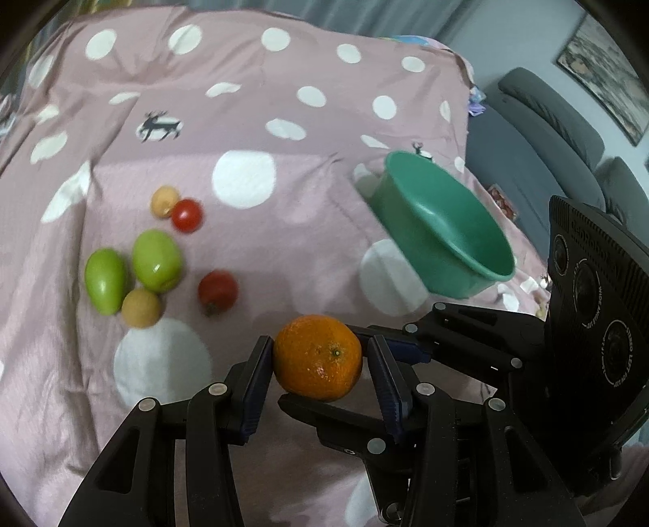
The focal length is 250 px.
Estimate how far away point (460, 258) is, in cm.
19.1
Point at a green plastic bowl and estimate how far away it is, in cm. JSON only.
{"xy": [442, 255], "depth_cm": 20.2}
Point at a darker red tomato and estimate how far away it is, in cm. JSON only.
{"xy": [188, 211], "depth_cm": 17.6}
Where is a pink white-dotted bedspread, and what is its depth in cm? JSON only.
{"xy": [284, 116], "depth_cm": 37.6}
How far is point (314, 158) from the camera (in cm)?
27.4
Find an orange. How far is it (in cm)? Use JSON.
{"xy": [316, 352], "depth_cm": 10.1}
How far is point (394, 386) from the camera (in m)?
0.079
